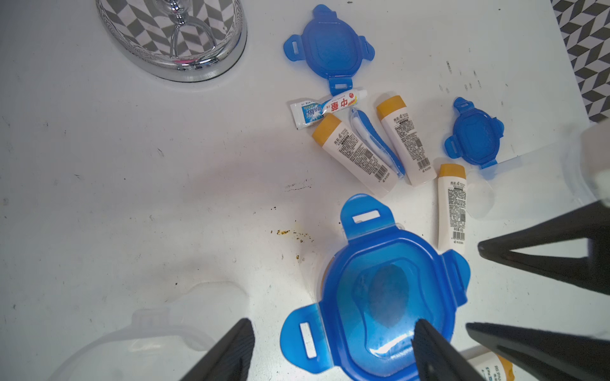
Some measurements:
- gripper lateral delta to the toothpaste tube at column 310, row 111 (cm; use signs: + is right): -1.7
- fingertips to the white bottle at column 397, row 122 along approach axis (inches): 9.7
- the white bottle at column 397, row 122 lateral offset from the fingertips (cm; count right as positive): 10.0
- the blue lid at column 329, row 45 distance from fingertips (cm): 32.3
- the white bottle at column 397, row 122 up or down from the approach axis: up
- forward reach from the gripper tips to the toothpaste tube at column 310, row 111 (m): 0.232
